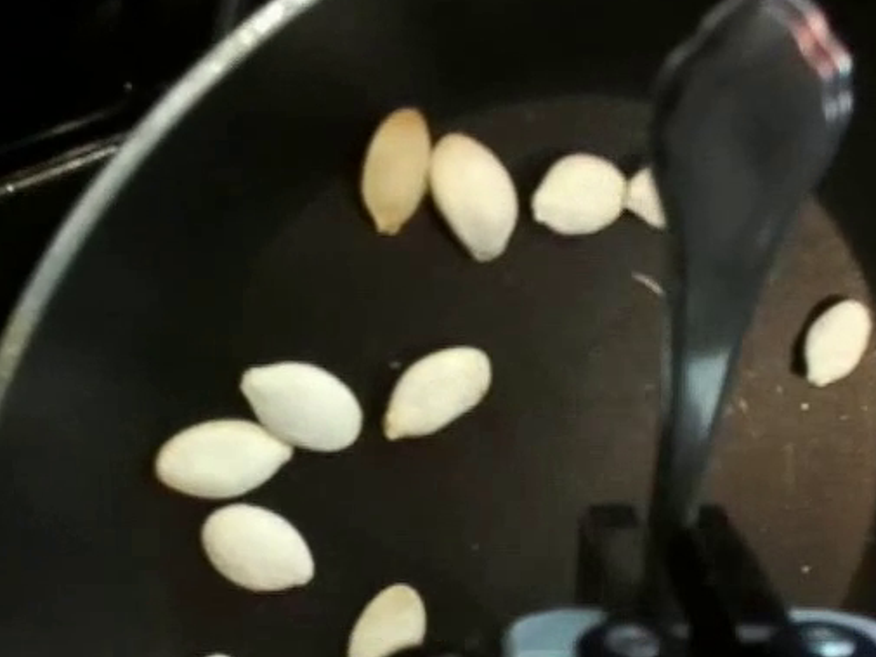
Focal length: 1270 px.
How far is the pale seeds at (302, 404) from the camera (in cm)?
20.4
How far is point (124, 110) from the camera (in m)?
0.23
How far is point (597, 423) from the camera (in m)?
0.22
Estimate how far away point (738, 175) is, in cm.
14.3
